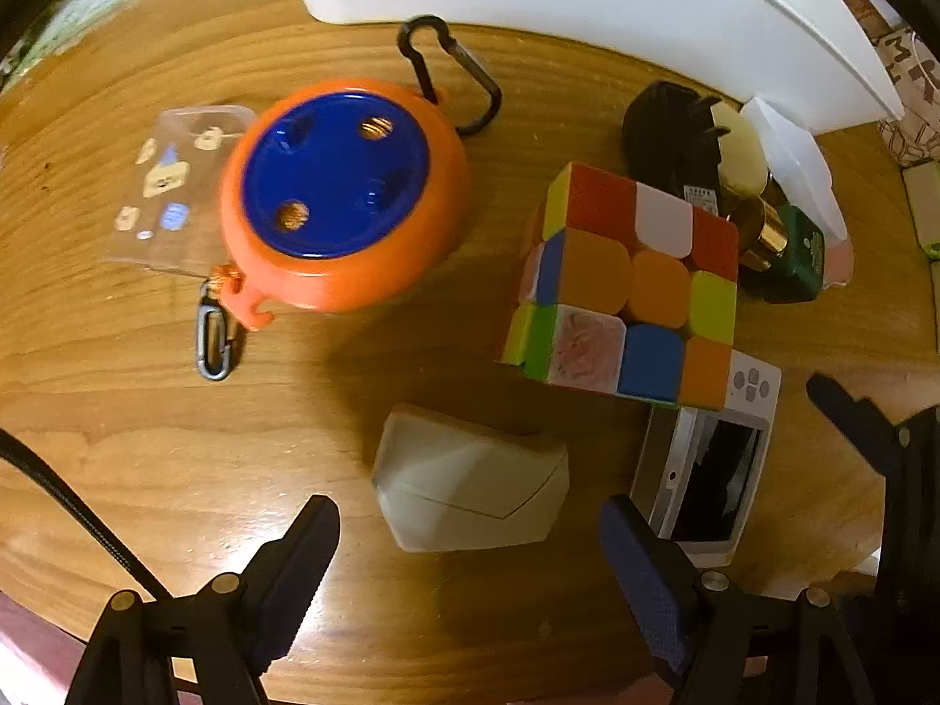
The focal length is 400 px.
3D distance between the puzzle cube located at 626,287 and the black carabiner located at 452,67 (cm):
12.9
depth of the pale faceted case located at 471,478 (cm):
12.0
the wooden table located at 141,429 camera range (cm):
12.7
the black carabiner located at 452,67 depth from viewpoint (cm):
12.6
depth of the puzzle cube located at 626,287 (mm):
86
